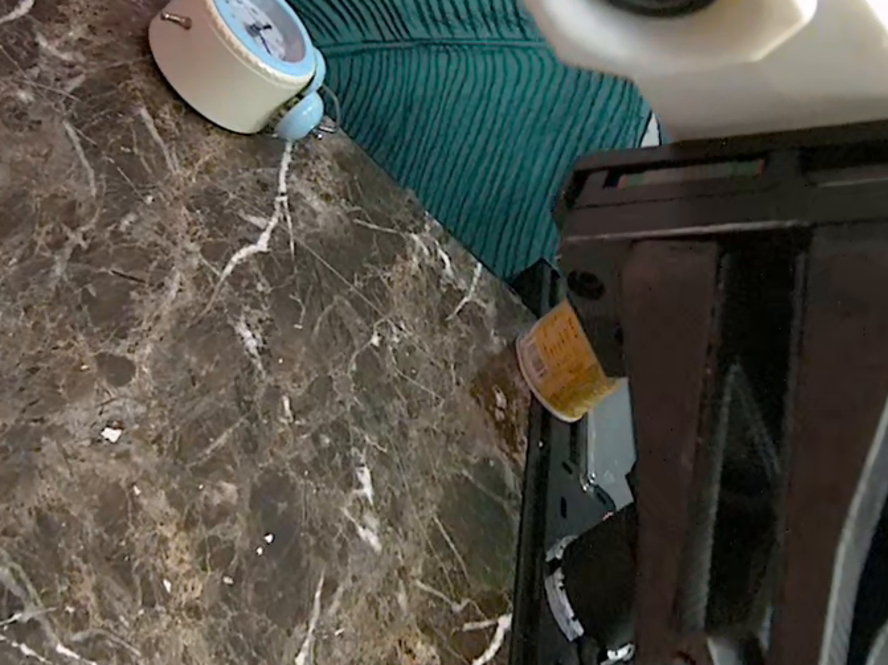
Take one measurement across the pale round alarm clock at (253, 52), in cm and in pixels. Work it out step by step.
True size ~ 8.2 cm
Edges: (197, 109), (295, 11)
Apparent size = sqrt((295 - 197)**2 + (109 - 11)**2) = 139 px
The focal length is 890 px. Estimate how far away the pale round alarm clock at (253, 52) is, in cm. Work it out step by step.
Depth = focal length * true size / apparent size = 890 * 8.2 / 139 = 52.5 cm
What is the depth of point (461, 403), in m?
0.568
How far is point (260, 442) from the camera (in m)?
0.419
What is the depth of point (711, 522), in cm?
13.8
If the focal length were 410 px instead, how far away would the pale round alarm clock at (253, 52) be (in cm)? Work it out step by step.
Depth = focal length * true size / apparent size = 410 * 8.2 / 139 = 24.2 cm
